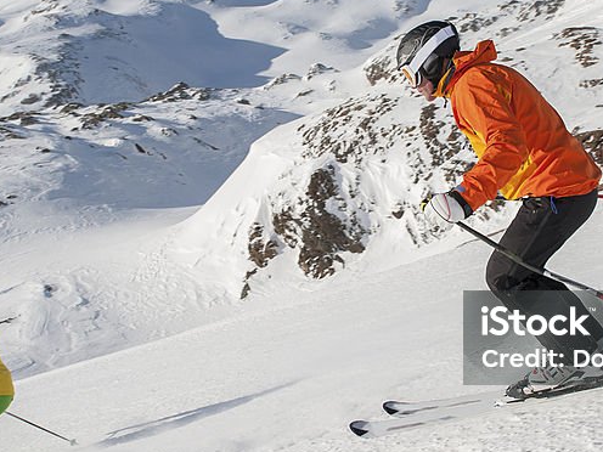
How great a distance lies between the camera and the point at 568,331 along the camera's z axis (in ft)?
13.4

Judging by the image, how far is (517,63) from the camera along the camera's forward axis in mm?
19499

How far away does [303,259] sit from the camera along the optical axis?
20320 mm

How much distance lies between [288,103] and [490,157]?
6133 centimetres

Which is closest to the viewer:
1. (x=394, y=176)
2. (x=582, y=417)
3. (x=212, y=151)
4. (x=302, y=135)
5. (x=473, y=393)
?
(x=582, y=417)

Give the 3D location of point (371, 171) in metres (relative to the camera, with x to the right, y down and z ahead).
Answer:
(2.09, -1.62, 20.07)

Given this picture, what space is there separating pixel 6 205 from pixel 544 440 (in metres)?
33.4

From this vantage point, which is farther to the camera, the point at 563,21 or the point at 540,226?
the point at 563,21

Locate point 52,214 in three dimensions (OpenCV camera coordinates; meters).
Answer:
(-11.52, -0.58, 32.57)

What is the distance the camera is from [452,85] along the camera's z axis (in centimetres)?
398

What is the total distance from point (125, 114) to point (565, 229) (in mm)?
49615

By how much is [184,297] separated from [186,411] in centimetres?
1592

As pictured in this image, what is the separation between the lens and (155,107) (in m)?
55.7

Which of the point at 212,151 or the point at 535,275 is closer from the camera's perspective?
the point at 535,275

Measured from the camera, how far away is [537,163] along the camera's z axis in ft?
13.3

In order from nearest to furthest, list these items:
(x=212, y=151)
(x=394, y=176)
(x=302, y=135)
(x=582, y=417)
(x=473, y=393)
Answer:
(x=582, y=417) → (x=473, y=393) → (x=394, y=176) → (x=302, y=135) → (x=212, y=151)

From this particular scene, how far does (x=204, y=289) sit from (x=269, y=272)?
257 centimetres

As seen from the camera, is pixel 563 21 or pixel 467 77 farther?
pixel 563 21

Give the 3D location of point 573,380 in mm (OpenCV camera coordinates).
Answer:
(1632, 926, 4039)

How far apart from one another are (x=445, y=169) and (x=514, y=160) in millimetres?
14565

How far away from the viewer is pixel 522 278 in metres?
4.21

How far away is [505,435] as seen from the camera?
12.0 feet

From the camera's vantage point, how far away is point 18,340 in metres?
20.4
